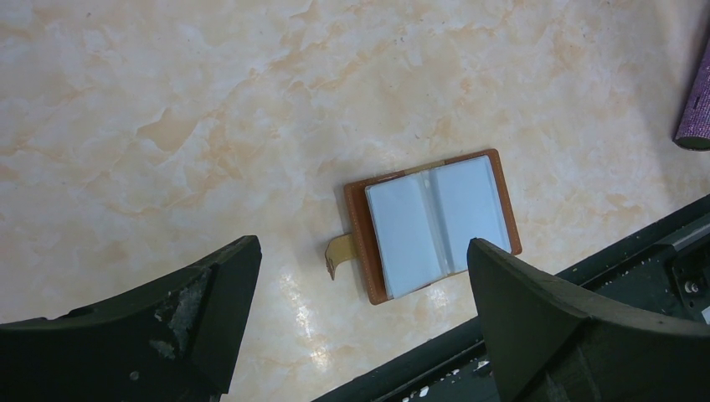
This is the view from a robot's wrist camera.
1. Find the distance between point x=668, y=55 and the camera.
Somewhere near 412 mm.
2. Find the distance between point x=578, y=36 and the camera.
Somewhere near 379 mm.
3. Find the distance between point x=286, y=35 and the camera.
Somewhere near 297 mm.
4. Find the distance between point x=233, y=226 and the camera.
Somewhere near 284 mm.
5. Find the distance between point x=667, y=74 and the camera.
Somewhere near 412 mm.
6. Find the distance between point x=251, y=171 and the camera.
Somewhere near 288 mm.
